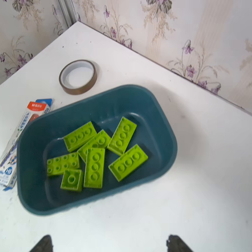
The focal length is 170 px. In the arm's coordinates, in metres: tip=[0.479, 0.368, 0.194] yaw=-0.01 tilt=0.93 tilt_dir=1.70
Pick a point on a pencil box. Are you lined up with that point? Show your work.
Pencil box: pixel (9, 166)
Going straight down, the gripper lands at: (129, 237)
Gap right in the picture ≈ -0.230 m
Gap up in the picture ≈ 0.120 m
Picture right, in the arm's axes = (cos(yaw), sin(yaw)) = (cos(-0.01), sin(-0.01)) = (1.000, -0.010)
Picture up, in the arm's axes = (-sin(yaw), cos(yaw)) = (0.010, 1.000)
Move = gap right * picture right + gap up * picture up = -0.230 * (1.000, -0.010) + 0.120 * (0.010, 1.000) = (-0.229, 0.122) m
Goal = tip + move = (0.479, 0.368) + (-0.229, 0.122) = (0.250, 0.490) m
Length of the move = sqrt((-0.229)^2 + 0.122^2) = 0.259 m
Lined up (within 0.02 m)? 0.259 >= 0.02, so no
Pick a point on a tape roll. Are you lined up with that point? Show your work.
Tape roll: pixel (78, 77)
Going straight down, the gripper lands at: (129, 237)
Gap right in the picture ≈ -0.105 m
Gap up in the picture ≈ 0.334 m
Picture right, in the arm's axes = (cos(yaw), sin(yaw)) = (cos(-0.01), sin(-0.01)) = (1.000, -0.010)
Picture up, in the arm's axes = (-sin(yaw), cos(yaw)) = (0.010, 1.000)
Move = gap right * picture right + gap up * picture up = -0.105 * (1.000, -0.010) + 0.334 * (0.010, 1.000) = (-0.102, 0.335) m
Goal = tip + move = (0.479, 0.368) + (-0.102, 0.335) = (0.377, 0.703) m
Length of the move = sqrt((-0.102)^2 + 0.335^2) = 0.350 m
Lined up (within 0.02 m)? 0.350 >= 0.02, so no
